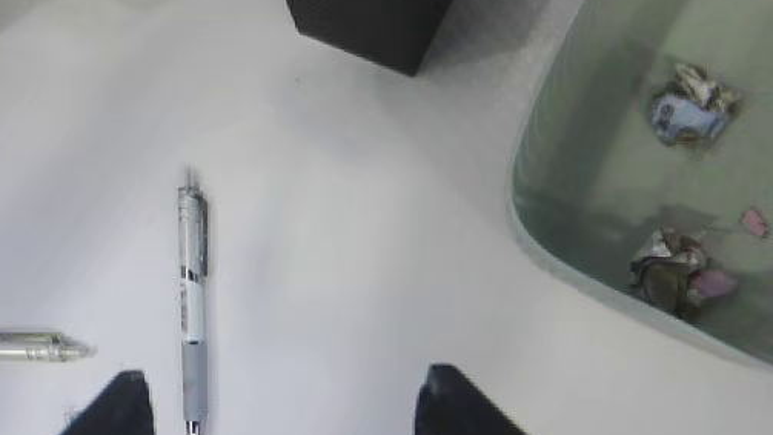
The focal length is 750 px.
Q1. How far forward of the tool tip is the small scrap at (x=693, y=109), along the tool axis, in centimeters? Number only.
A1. 24.8

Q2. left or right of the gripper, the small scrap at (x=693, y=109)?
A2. right

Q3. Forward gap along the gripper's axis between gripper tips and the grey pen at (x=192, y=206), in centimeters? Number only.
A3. 27.6

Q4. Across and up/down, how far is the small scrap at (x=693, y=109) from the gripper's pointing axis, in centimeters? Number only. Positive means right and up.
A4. [20.2, -2.4]

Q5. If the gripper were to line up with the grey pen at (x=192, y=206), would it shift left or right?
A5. left

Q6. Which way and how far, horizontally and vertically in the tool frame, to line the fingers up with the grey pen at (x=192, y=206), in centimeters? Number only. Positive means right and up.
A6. [-4.1, -8.3]

